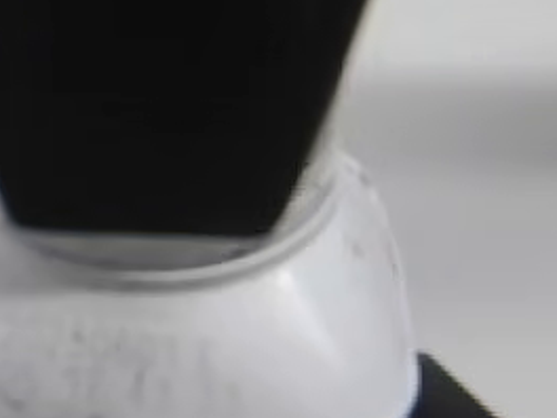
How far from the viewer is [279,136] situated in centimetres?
9.0

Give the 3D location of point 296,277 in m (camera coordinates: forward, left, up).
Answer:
(0.105, -0.002, -0.007)

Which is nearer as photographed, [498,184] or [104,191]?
[104,191]

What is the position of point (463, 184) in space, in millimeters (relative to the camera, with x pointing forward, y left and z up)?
(305, -51, 7)

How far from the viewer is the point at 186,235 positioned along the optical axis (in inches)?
3.83

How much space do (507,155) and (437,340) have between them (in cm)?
8.5

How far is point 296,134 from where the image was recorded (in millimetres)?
91

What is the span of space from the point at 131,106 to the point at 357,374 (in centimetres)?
3.9

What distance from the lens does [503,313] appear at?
263 millimetres

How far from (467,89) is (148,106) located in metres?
0.275

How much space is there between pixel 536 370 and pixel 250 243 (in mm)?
163

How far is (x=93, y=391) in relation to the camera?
0.318 ft

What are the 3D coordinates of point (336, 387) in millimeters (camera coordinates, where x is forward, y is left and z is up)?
(104, -5, -17)

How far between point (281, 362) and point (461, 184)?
0.691ft

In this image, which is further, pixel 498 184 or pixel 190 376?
pixel 498 184

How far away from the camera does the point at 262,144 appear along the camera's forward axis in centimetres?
9.0

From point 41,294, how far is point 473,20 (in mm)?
314

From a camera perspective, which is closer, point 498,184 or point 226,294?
point 226,294

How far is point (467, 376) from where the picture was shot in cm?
24.5

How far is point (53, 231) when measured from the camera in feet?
0.319

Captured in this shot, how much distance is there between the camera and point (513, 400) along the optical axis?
9.48 inches
